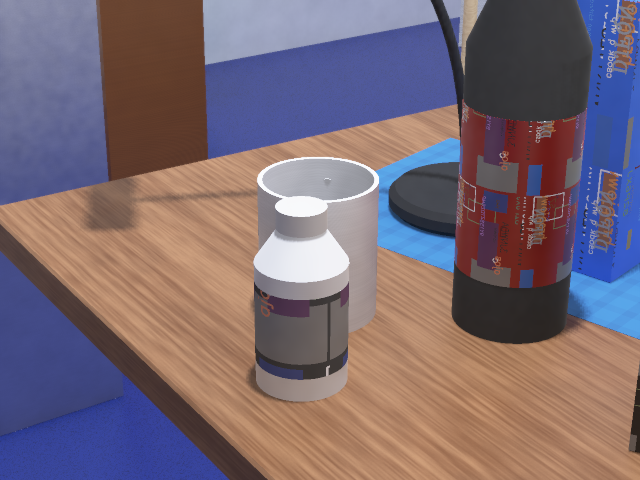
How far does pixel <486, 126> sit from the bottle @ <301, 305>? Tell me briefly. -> Taking depth into account, the bottle @ <301, 305> and pixel <486, 126> are 15.8 cm apart.
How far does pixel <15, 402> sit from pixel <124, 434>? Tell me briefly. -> Taking depth into account, pixel <124, 434> and pixel <15, 402> are 20.9 cm apart.
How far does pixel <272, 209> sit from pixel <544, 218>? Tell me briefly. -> Taking depth into account, pixel <544, 218> and pixel <272, 209> are 16.8 cm apart.
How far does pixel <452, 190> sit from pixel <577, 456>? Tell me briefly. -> Taking depth into account, pixel <577, 456> and pixel <452, 190> are 33.9 cm apart.
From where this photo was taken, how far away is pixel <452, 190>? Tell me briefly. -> The depth of pixel <452, 190> is 100.0 cm.
